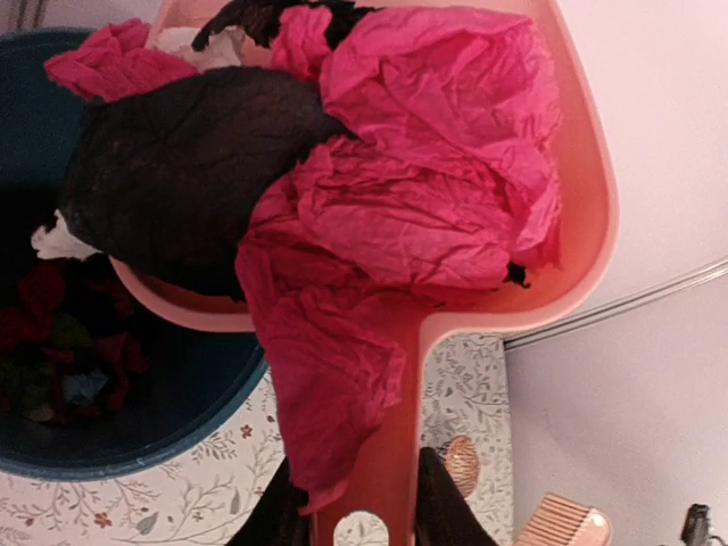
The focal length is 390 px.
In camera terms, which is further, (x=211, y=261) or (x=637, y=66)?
(x=637, y=66)

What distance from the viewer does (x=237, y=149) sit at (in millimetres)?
111

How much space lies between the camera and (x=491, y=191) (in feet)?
0.359

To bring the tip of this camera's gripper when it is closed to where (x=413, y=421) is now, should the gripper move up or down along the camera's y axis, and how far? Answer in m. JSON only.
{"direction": "up", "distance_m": 0.020}

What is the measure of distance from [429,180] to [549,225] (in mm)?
39

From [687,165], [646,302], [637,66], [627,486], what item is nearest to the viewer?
[637,66]

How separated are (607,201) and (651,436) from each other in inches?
35.19

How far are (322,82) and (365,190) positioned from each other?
0.124ft

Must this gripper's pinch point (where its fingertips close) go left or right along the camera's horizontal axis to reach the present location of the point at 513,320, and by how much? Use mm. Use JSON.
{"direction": "right", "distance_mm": 33}

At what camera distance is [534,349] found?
3.193ft

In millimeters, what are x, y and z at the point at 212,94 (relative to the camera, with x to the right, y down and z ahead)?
(-48, -56, 110)

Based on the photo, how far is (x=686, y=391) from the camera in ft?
2.022

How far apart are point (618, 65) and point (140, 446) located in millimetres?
523

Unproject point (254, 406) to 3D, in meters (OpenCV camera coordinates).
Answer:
(-0.134, 0.174, 0.454)

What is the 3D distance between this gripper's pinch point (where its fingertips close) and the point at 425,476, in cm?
2.3

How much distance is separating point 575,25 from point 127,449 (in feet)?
1.580

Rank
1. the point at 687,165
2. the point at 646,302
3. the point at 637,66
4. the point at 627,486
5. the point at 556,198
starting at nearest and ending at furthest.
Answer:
1. the point at 556,198
2. the point at 637,66
3. the point at 687,165
4. the point at 627,486
5. the point at 646,302

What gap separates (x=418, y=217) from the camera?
0.108 metres

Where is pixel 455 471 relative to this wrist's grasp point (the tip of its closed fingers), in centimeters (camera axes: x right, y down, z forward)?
(17.9, 33.2, 55.6)

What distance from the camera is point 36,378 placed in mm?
229

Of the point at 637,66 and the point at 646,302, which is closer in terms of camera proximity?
the point at 637,66

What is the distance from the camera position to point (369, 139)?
0.363 feet

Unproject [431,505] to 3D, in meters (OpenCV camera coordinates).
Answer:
(0.014, 0.048, 0.068)

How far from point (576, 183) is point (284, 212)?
86 mm

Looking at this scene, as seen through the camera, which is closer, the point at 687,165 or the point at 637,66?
the point at 637,66

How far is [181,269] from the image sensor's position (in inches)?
4.25

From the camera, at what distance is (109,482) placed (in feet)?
0.979
